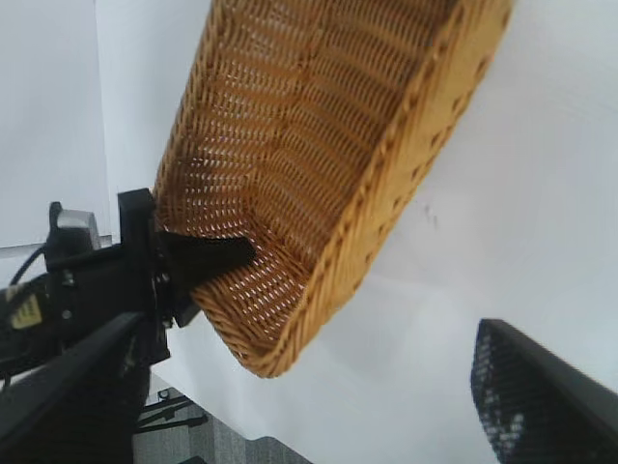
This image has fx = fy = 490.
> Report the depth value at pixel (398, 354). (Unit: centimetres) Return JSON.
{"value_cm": 35.1}
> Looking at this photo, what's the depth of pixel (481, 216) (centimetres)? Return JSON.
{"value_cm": 29.3}
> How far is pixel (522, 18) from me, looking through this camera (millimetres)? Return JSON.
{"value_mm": 265}
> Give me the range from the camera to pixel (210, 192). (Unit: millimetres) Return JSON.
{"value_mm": 400}
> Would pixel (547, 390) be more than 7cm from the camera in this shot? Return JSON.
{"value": true}
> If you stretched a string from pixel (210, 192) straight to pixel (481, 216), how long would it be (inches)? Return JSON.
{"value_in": 8.5}
